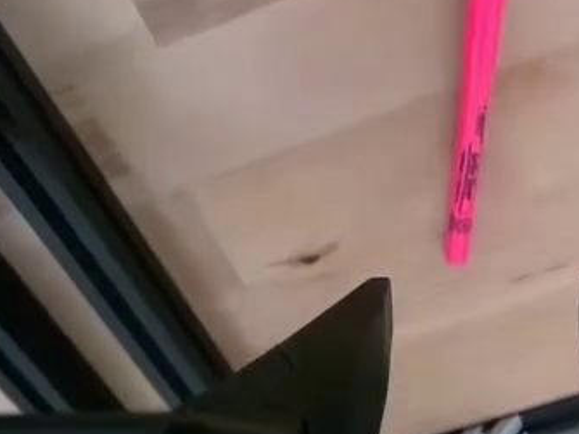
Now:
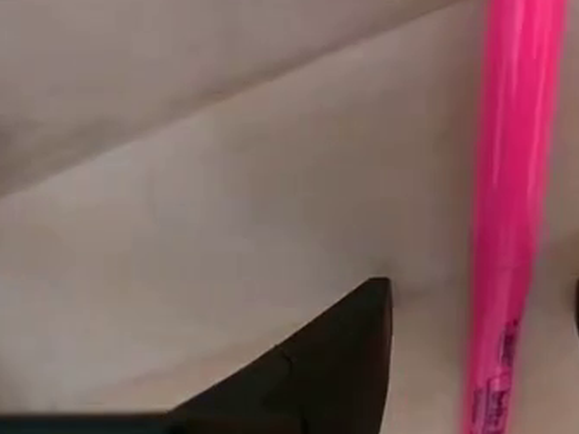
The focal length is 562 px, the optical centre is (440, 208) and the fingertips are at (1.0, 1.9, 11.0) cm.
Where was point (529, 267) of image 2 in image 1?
[490, 77]
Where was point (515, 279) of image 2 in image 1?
[487, 76]
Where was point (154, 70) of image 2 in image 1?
out of view
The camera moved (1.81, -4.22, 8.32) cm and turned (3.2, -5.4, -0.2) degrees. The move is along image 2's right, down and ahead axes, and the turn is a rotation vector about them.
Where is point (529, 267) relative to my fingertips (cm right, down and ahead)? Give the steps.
Same point in image 1: (490, 77)
Lens distortion: small
With the camera's turn undone = (490, 77) rotated by (-3.2, 5.4, 0.2) degrees = (544, 109)
Parallax in y = 109 - 267 = -158 px
Pixels from centre = 109 - 208 = -99 px
Depth = (focal length * move down - pixels from centre * move ahead) / parallax = (562 * (-4.22) - (-99) * 8.32) / (-158) = (-2371.64 - (-823.68)) / (-158) = -1547.96 / (-158) = 9.8 cm
Right of the camera = (x - centre x) * depth / focal length = (529 - 440) * 9.8 / 562 = 1.6 cm
Down from the camera = (y - centre y) * depth / focal length = (267 - 208) * 9.8 / 562 = 1.0 cm
From the fingertips = (right, down, depth) - fingertips = (1.6, 1.0, 9.8) - (1.0, 1.9, 11.0) = (0.6, -0.9, -1.2) cm
Between the fingers? maybe
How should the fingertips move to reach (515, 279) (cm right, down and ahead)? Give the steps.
Same point in image 1: (487, 76)
Lens distortion: small
With the camera's turn undone = (487, 76) rotated by (-3.2, 5.4, 0.2) degrees = (540, 108)
Parallax in y = 108 - 279 = -171 px
Pixels from centre = 108 - 208 = -100 px
Depth = (focal length * move down - pixels from centre * move ahead) / parallax = (562 * (-4.22) - (-100) * 8.32) / (-171) = (-2371.64 - (-832)) / (-171) = -1539.64 / (-171) = 9.0 cm
Right of the camera = (x - centre x) * depth / focal length = (515 - 440) * 9.0 / 562 = 1.2 cm
Down from the camera = (y - centre y) * depth / focal length = (279 - 208) * 9.0 / 562 = 1.1 cm
From the fingertips = (right, down, depth) - fingertips = (1.2, 1.1, 9.0) - (1.0, 1.9, 11.0) = (0.2, -0.8, -2.0) cm
Between the fingers? maybe
